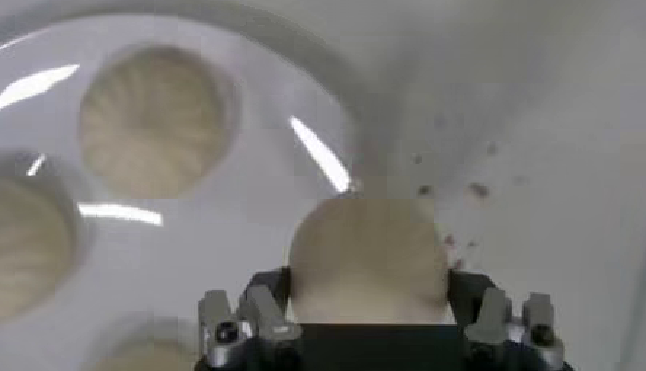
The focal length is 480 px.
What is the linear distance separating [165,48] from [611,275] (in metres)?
0.406

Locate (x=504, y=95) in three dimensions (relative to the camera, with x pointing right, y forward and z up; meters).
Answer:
(0.146, 0.373, 0.073)

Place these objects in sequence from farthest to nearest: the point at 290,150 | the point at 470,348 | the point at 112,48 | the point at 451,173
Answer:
1. the point at 451,173
2. the point at 290,150
3. the point at 112,48
4. the point at 470,348

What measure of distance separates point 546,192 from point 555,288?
84mm

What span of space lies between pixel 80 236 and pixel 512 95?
33.8cm

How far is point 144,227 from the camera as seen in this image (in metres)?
0.338

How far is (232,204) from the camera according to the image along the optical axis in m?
0.344

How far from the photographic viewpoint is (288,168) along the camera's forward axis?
0.342 metres

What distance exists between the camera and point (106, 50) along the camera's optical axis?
0.301 meters

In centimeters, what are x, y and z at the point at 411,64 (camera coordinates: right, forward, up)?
(6.7, 35.8, 9.2)

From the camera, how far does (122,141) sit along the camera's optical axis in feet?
1.068

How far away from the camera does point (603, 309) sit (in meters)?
0.410

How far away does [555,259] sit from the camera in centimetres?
40.0

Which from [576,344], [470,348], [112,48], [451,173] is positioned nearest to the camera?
[470,348]

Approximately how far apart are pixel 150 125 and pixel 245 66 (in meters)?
0.076

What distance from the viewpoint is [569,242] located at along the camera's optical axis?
0.401 m

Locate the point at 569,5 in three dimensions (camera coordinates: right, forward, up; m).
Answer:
(0.203, 0.374, 0.148)

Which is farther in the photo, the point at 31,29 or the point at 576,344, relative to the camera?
the point at 576,344

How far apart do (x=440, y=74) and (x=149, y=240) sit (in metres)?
0.247

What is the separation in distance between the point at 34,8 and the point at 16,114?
2.76 inches

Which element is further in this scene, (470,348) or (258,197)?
(258,197)

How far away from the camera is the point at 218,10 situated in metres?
0.330
